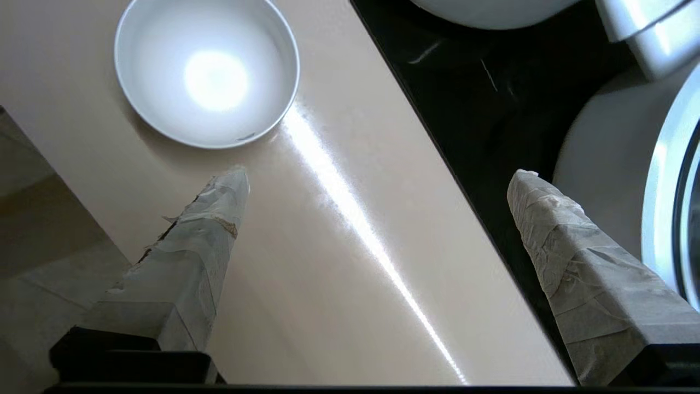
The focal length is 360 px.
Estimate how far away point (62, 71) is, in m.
0.264
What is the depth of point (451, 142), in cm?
35.1
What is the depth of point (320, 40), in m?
0.313
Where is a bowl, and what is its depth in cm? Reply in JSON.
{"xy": [208, 52], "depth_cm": 28.1}
